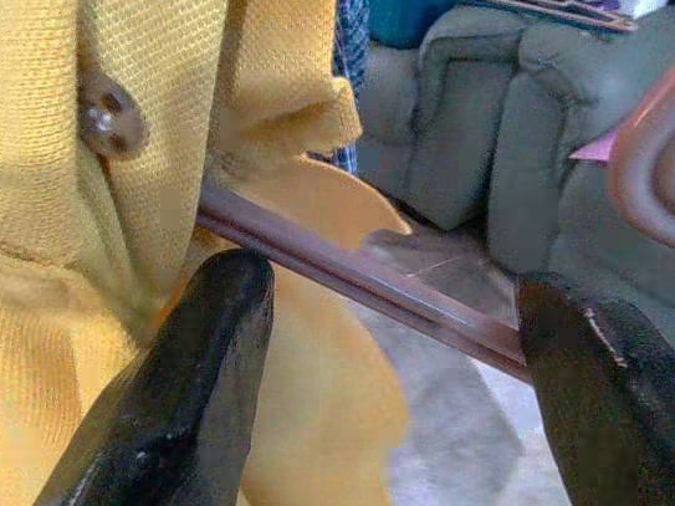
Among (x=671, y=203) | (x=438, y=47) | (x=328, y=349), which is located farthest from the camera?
(x=438, y=47)

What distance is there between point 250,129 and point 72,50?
0.038 meters

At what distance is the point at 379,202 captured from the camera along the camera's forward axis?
5.46 inches

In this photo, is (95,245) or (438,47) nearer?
(95,245)

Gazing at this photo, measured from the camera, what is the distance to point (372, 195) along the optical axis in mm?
137

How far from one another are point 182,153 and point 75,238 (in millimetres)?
20

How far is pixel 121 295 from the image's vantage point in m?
0.091

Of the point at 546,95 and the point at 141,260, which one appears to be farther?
the point at 546,95

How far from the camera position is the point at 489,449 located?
34.57 inches

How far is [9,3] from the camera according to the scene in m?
0.062

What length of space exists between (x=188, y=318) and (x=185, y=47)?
0.126ft

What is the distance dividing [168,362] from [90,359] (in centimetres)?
3.3

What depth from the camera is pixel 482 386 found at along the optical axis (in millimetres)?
974

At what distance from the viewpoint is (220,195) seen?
10.2cm

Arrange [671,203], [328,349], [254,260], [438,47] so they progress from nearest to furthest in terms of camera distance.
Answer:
1. [671,203]
2. [254,260]
3. [328,349]
4. [438,47]

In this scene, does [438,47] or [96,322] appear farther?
[438,47]

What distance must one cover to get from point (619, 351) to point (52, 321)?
9.1 centimetres

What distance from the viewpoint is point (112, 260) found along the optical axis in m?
0.086

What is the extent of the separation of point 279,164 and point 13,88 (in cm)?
5.6

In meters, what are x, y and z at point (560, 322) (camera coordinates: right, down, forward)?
(0.037, 0.012, 0.082)

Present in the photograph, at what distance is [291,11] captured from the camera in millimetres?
81

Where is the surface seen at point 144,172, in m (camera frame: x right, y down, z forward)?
(-0.030, -0.012, 0.079)

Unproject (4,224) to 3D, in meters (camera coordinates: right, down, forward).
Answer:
(-0.047, -0.004, 0.073)
